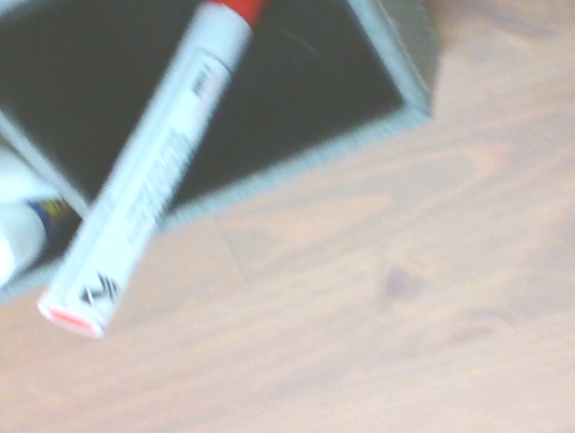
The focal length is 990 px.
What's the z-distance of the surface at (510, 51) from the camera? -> 30.3 cm
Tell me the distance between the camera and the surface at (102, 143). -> 26.6 cm
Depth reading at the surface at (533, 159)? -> 31.5 cm
